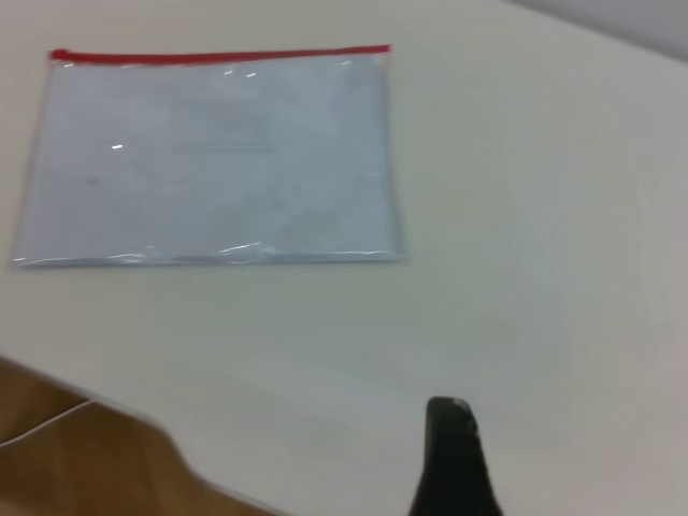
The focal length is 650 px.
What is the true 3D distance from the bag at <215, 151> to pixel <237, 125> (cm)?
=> 3.6 centimeters
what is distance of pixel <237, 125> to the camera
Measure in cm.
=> 61.4 centimeters
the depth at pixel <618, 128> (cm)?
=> 65.7 centimeters
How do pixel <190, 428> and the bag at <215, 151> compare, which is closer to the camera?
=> pixel <190, 428>
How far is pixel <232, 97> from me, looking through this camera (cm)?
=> 63.0 centimeters
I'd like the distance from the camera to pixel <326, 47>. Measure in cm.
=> 67.4 centimeters
